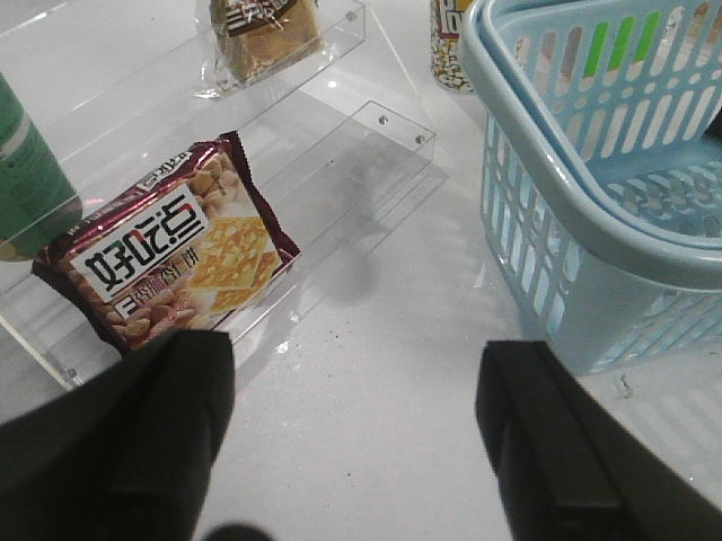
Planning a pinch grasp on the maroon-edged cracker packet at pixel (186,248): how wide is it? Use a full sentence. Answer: Side to side, the width of the maroon-edged cracker packet at pixel (186,248) is about 13.5 centimetres.
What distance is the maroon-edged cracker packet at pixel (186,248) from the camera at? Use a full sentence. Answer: Relative to the camera, the maroon-edged cracker packet at pixel (186,248) sits at a depth of 35.6 centimetres.
